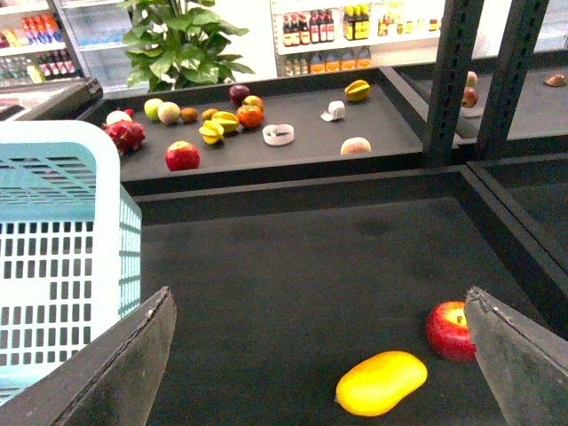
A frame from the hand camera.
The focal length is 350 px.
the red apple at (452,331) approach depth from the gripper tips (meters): 0.25
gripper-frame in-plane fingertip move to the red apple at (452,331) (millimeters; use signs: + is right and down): 212, 292
